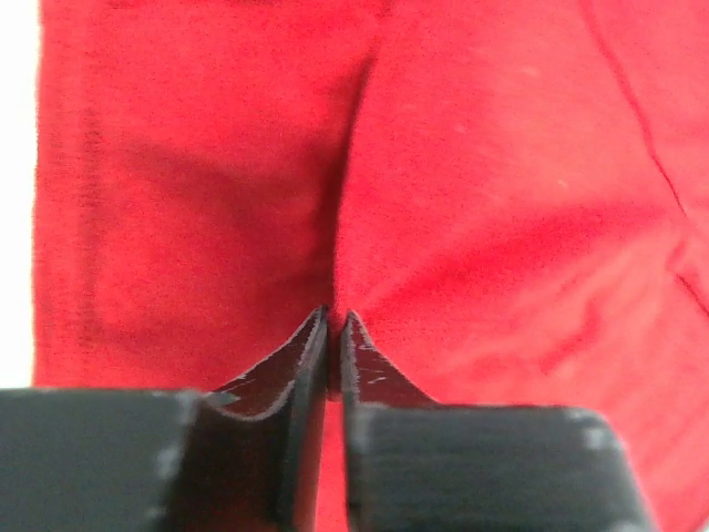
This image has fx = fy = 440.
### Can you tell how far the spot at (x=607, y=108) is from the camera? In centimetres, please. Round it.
Somewhere near 19 centimetres.

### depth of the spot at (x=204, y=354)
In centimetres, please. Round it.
About 16 centimetres from the camera.

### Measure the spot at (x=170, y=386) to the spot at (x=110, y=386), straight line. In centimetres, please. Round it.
It comes to 2 centimetres.

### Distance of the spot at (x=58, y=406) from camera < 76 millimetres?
Yes.

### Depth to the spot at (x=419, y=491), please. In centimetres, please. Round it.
Approximately 3 centimetres.

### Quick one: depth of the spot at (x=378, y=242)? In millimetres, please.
Looks like 166 millimetres.

